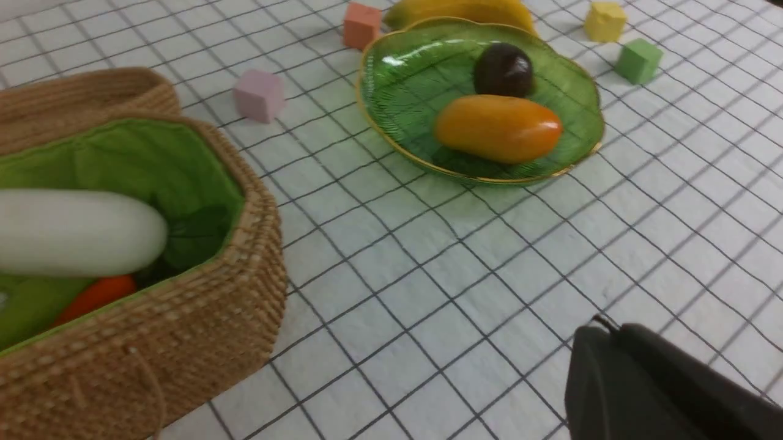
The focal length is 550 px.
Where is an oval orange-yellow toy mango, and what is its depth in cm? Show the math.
Position in the image: (501, 129)
Opposite edges: (437, 118), (558, 138)
Span in pixels = √((558 - 437)² + (138 - 118)²) = 123 px
True span ≈ 11.4 cm
Depth = focal length · true span / span in pixels = 550 · 11.4 / 123 = 51.0 cm
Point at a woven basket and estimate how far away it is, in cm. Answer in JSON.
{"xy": [104, 381], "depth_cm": 29.3}
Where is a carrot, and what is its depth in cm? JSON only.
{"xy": [112, 288], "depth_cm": 37.2}
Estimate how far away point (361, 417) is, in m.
0.386
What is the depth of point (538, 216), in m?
0.522
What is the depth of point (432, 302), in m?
0.449
